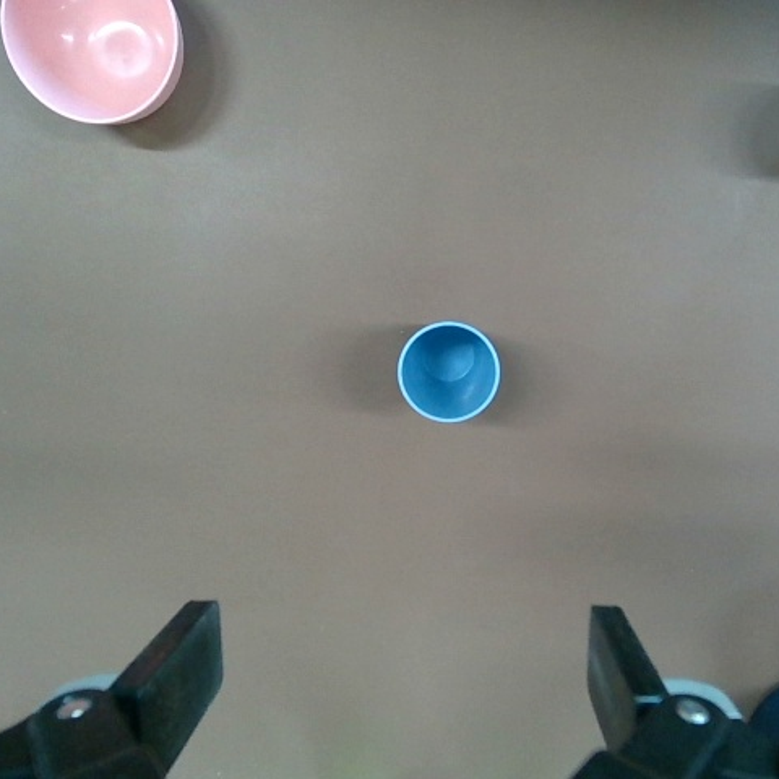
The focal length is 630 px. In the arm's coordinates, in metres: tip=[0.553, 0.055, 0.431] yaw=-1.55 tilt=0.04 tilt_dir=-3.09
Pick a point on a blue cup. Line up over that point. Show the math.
Blue cup: pixel (450, 372)
Going straight down, the gripper lands at: (434, 392)
Offset right in the image ≈ 0.014 m
Offset up in the image ≈ 0.012 m
Image right, in the arm's axes = (cos(yaw), sin(yaw)) = (cos(-1.55), sin(-1.55)) = (0.021, -1.000)
Image up, in the arm's axes = (-sin(yaw), cos(yaw)) = (1.000, 0.021)
Move = offset right · image right + offset up · image up = 0.014 · (0.021, -1.000) + 0.012 · (1.000, 0.021) = (0.012, -0.014) m
New position = tip + move = (0.553, 0.055) + (0.012, -0.014) = (0.565, 0.041) m
Distance to move = √(0.012² + (-0.014)²) = 0.018 m
Already lined up (within 0.02 m)? 0.018 < 0.02, so yes
